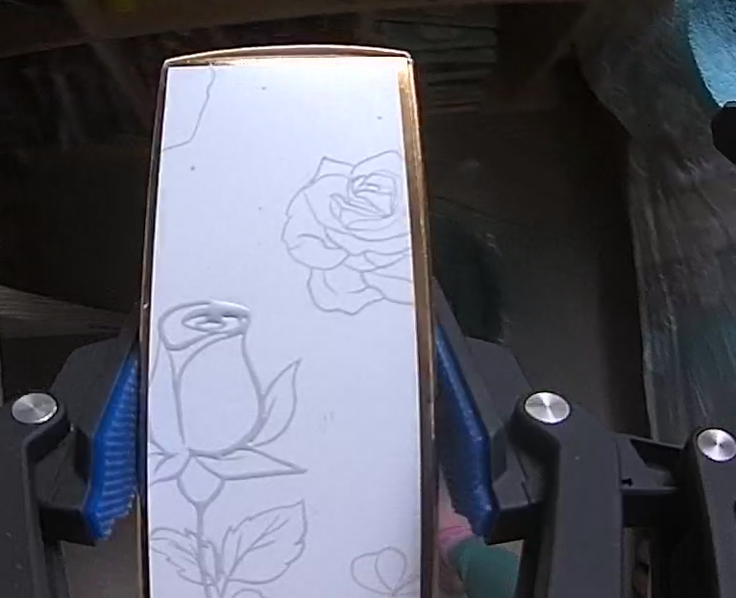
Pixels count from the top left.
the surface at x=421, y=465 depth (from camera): 0.089 m
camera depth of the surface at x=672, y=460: 0.080 m
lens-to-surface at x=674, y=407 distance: 0.744 m
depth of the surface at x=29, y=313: 0.501 m
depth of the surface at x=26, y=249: 0.781 m
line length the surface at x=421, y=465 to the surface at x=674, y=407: 0.790 m
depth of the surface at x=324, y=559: 0.085 m
